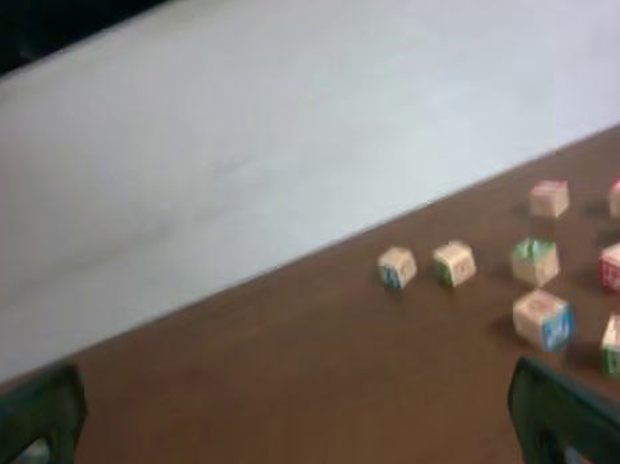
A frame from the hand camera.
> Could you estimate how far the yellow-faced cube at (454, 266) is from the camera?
46 centimetres
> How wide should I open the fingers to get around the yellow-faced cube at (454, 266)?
4 centimetres
